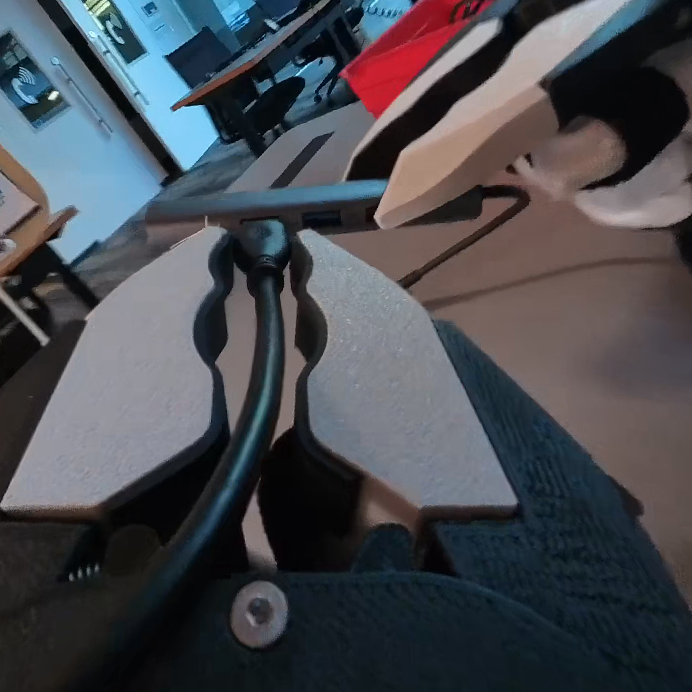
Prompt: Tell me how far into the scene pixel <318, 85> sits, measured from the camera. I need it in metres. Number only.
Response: 4.372

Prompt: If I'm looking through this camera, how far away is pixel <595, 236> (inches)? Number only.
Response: 11.9

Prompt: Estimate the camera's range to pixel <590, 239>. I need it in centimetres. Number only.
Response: 30.1

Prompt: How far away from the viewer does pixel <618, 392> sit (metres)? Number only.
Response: 0.230

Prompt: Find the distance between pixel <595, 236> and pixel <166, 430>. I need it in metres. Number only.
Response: 0.292

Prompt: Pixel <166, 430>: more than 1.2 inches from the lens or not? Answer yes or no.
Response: yes

